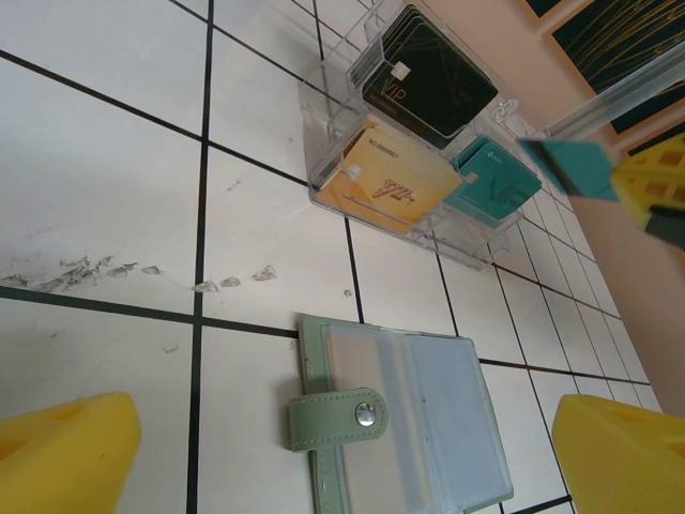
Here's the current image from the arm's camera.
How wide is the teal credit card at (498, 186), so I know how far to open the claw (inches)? roughly 2.1 in
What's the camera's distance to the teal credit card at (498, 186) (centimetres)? roughly 33.2 cm
